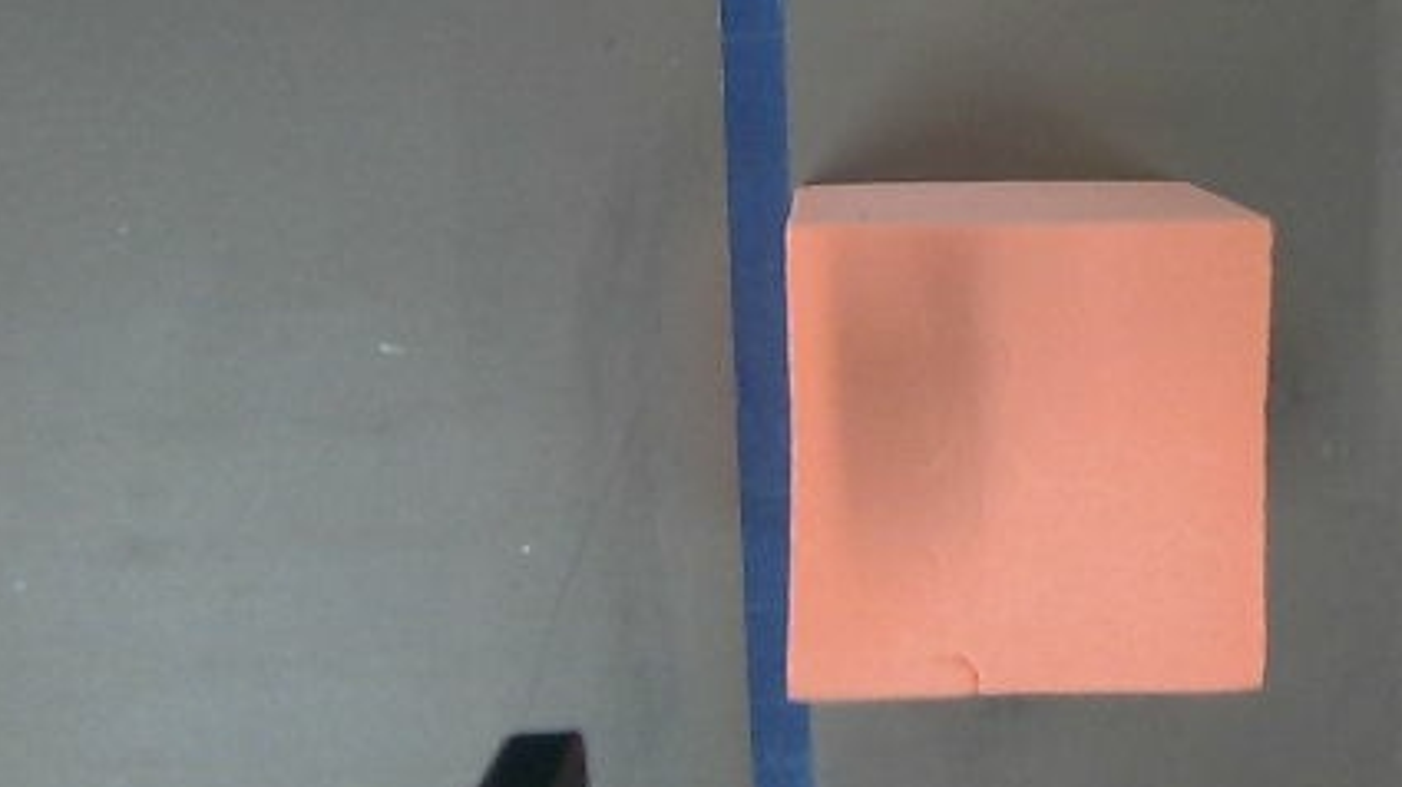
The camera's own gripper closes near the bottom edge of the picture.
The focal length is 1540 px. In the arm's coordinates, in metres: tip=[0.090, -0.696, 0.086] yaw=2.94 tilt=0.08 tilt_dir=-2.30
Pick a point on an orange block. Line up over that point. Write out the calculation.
Orange block: pixel (1026, 358)
Spot straight below the gripper: (1019, 655)
Error right in the picture ≈ 0.001 m
Error up in the picture ≈ 0.038 m
Picture right, in the arm's axes = (cos(yaw), sin(yaw)) = (cos(2.94), sin(2.94)) = (-0.980, 0.200)
Picture up, in the arm's axes = (-sin(yaw), cos(yaw)) = (-0.200, -0.980)
Move = error right × picture right + error up × picture up = 0.001 × (-0.980, 0.200) + 0.038 × (-0.200, -0.980) = (-0.009, -0.037) m
New position = tip + move = (0.090, -0.696) + (-0.009, -0.037) = (0.081, -0.733) m
Distance to move = √((-0.009)² + (-0.037)²) = 0.038 m
Already lined up (within 0.02 m)? 0.038 ≥ 0.02, so no
